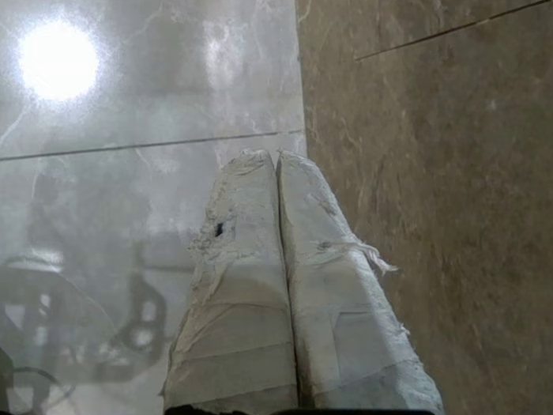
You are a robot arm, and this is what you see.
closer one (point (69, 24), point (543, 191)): point (543, 191)
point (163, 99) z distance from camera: 62.1 centimetres
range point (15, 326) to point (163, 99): 33.5 centimetres
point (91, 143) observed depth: 60.1 centimetres
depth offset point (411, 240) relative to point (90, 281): -12.9 centimetres
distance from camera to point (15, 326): 60.2 centimetres
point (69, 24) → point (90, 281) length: 31.3 centimetres
